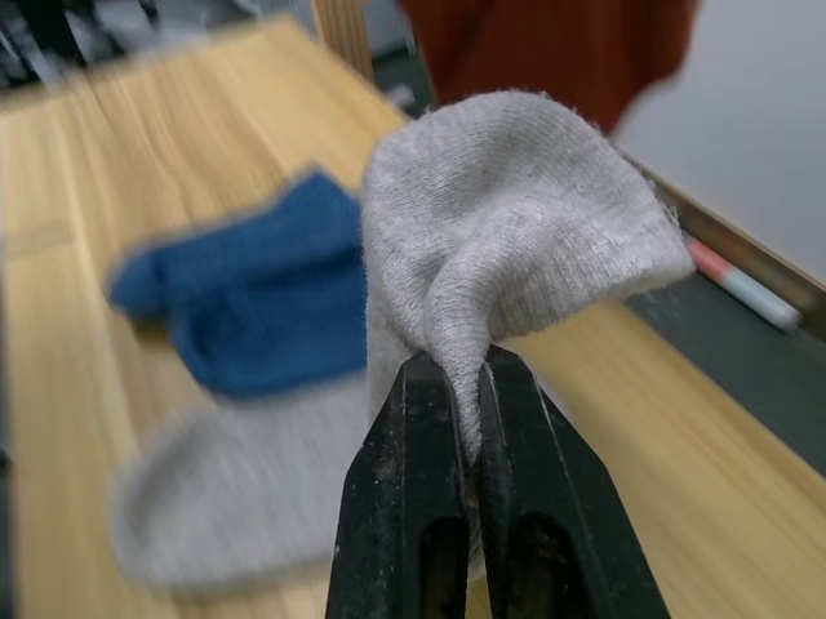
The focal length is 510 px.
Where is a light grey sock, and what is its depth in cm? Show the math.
Position in the image: (227, 502)
Opposite edges: (226, 407), (266, 577)
Size in pixels = sqrt((266 - 226)^2 + (577 - 407)^2) = 175 px
Real size ≈ 7.7 cm
Distance from the camera = focal length * real size / size in pixels = 510 * 7.7 / 175 = 22.4 cm
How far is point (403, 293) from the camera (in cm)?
9.6
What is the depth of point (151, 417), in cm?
24.2
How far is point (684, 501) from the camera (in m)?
0.199
